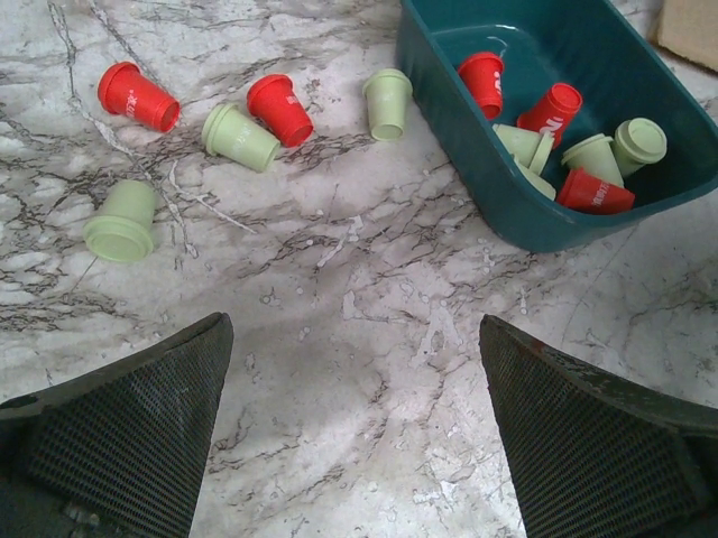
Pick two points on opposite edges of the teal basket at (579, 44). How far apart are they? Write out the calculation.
Physical size ~ 16.6 cm
Edges: (450, 158), (645, 43)
Size in pixels = sqrt((645 - 450)**2 + (158 - 43)**2) = 226 px
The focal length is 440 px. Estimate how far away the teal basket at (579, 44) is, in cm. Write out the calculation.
Distance = focal length * physical size / size in pixels = 440 * 16.6 / 226 = 32.3 cm
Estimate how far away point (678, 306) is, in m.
0.305
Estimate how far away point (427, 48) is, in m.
0.291
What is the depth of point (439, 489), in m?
0.234
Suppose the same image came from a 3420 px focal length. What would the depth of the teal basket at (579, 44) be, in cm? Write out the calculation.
Distance = focal length * physical size / size in pixels = 3420 * 16.6 / 226 = 251.2 cm
